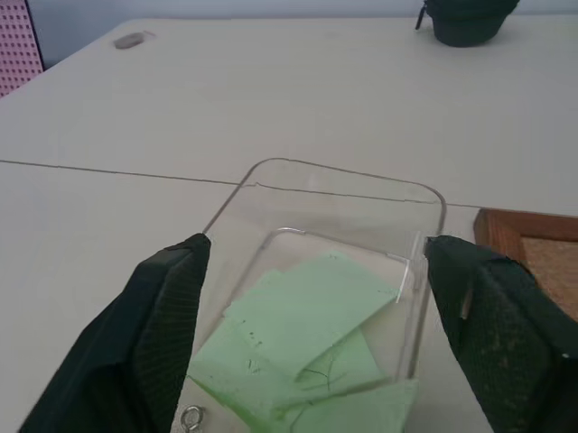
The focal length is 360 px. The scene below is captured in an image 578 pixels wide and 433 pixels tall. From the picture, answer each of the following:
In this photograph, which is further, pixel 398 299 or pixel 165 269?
pixel 398 299

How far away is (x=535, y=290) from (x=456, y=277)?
18mm

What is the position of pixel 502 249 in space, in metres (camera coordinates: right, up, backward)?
(0.120, -0.017, -0.198)

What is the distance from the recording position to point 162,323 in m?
0.07

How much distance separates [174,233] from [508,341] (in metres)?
0.22

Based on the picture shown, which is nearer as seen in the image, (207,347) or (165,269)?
(165,269)

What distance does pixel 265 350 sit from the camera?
175mm

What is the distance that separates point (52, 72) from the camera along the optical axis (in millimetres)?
505

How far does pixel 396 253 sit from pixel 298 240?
0.06 metres

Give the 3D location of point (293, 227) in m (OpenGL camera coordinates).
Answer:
(0.003, -0.005, -0.240)

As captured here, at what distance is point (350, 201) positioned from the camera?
0.831 ft

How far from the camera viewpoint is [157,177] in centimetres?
29.3

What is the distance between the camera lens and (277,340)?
0.18 metres

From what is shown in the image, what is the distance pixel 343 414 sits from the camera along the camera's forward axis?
150 millimetres

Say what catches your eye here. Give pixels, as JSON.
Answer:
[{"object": "clear box", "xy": [270, 176]}]

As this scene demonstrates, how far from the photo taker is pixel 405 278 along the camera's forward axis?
0.20 m

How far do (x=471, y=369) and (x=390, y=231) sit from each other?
0.522 ft
